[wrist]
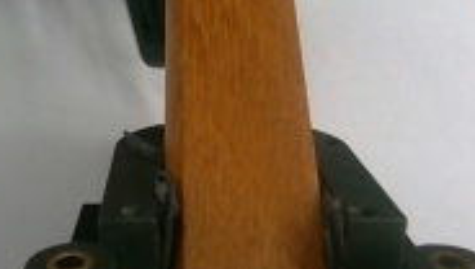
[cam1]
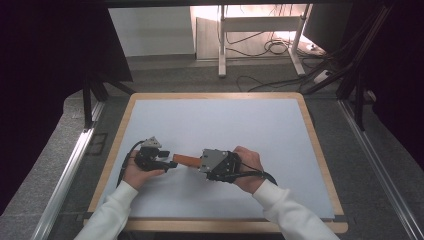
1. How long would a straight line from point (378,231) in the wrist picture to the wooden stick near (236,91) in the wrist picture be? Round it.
3 cm
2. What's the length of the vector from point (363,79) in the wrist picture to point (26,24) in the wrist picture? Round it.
21 cm
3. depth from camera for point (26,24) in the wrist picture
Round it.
25 cm
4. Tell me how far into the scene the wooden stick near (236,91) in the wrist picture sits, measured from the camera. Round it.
10 cm
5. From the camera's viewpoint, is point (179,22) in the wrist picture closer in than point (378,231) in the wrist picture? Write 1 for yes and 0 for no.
0
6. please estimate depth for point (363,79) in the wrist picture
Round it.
36 cm
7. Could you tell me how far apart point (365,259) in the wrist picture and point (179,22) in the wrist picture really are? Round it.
6 cm
